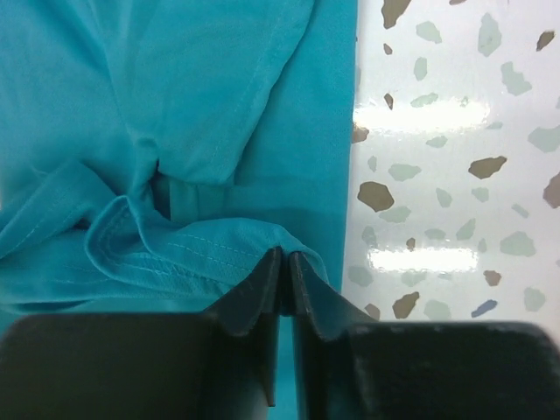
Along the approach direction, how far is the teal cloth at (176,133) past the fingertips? 64 mm
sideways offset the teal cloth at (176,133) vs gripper left by 56 mm
